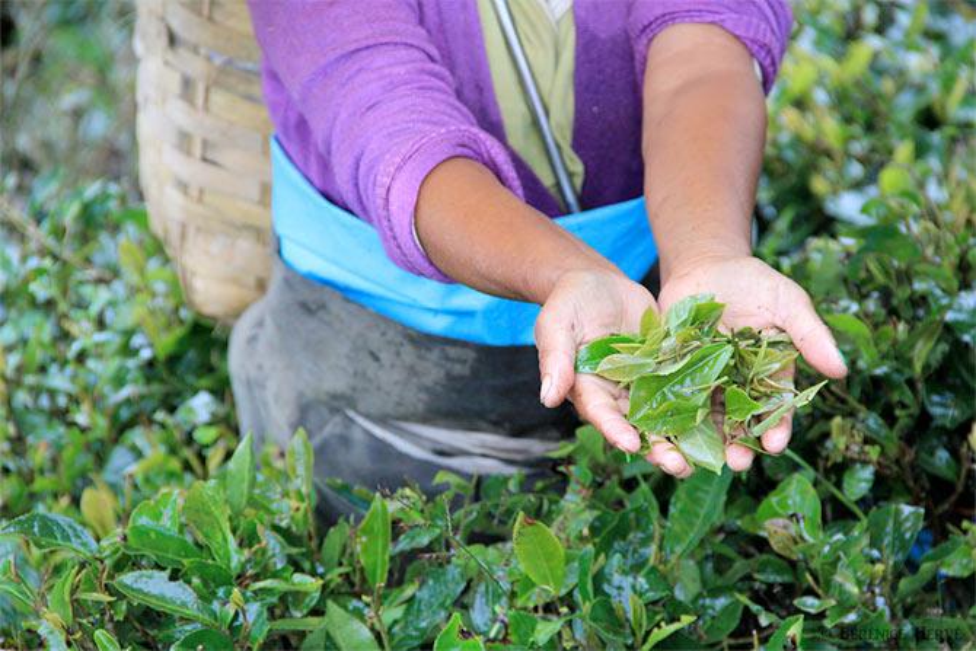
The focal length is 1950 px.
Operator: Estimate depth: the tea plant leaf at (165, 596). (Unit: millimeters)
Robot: Approximately 1543 mm
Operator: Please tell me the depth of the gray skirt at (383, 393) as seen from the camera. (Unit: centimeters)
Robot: Approximately 193.9 cm
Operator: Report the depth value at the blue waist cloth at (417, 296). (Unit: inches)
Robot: Approximately 73.1 in
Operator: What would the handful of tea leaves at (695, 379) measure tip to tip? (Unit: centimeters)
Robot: Approximately 18.2 cm
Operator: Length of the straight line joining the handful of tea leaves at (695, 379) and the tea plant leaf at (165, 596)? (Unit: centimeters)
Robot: Approximately 45.3 cm
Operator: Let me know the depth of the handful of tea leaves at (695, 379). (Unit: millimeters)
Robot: Approximately 1514 mm
